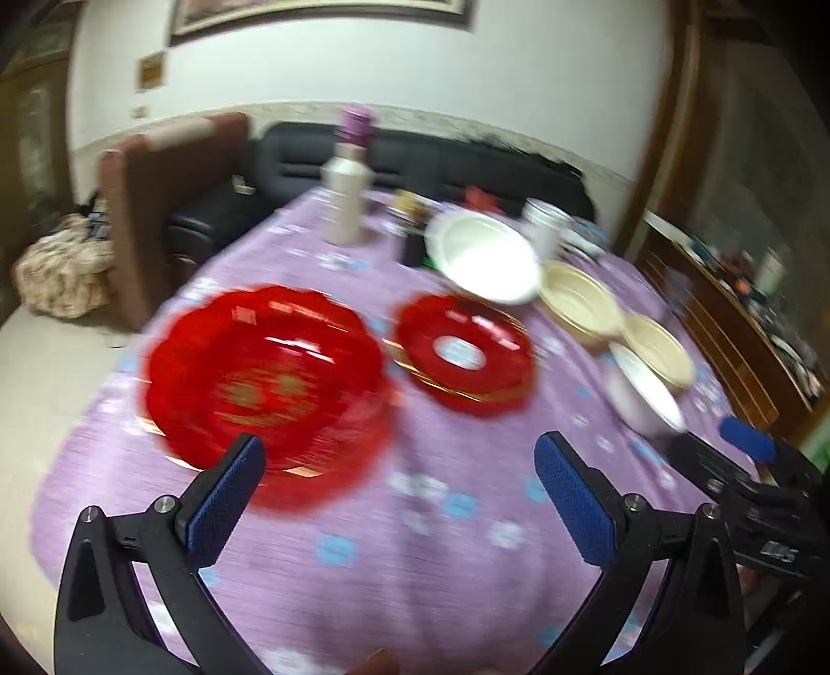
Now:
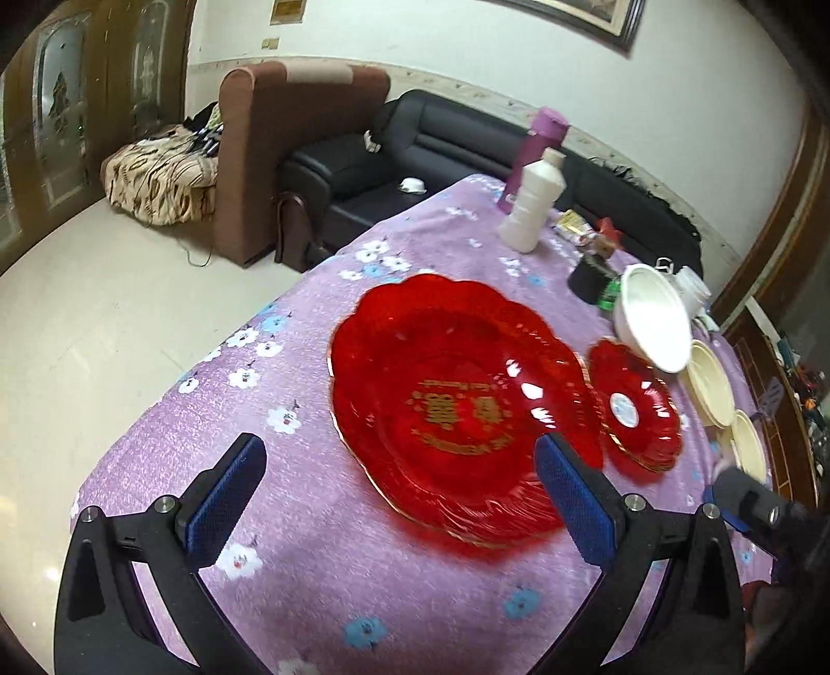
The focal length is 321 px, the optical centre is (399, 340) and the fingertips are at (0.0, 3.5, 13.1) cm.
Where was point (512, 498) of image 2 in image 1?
[308, 452]
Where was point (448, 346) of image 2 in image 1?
[252, 343]
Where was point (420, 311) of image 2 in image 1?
[218, 322]
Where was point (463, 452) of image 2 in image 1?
[268, 424]
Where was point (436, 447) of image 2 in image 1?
[243, 424]
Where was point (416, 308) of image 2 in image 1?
[214, 321]
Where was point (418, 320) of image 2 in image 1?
[219, 330]
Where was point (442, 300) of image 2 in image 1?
[240, 309]
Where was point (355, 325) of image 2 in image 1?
[163, 347]
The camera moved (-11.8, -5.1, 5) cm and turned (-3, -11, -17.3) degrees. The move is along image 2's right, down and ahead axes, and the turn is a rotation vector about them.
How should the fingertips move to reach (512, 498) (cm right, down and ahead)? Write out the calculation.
Same point in image 1: (308, 452)
Lens distortion: too large to triangulate
Depth ≈ 18.4 cm
Right of the camera ≈ 7.4 cm
Down from the camera ≈ 10.4 cm
Offset = (right, down, depth) - fingertips = (7.4, 10.4, 18.4) - (0.0, 3.5, 13.1) = (7.4, 6.9, 5.3) cm
Between the fingers? no
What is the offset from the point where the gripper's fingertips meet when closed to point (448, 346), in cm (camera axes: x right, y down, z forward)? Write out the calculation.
Same point in image 1: (252, 343)
Lens distortion: too large to triangulate
Depth ≈ 25.4 cm
Right of the camera = (x - centre x) * depth / focal length = (448 - 399) * 25.4 / 321 = 3.9 cm
Down from the camera = (y - centre y) * depth / focal length = (346 - 340) * 25.4 / 321 = 0.5 cm
Offset = (right, down, depth) - fingertips = (3.9, 0.5, 25.4) - (0.0, 3.5, 13.1) = (3.9, -3.0, 12.3) cm
Between the fingers? no
